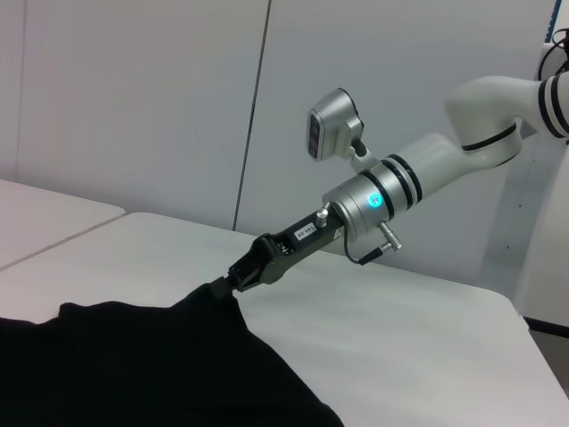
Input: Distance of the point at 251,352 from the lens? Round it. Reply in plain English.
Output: 0.47 m.
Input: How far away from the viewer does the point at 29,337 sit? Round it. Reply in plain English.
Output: The point at 29,337 sits about 0.43 m away.
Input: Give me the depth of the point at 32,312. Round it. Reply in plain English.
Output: Maybe 0.49 m.
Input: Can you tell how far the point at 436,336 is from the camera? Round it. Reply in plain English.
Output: Close to 0.60 m.
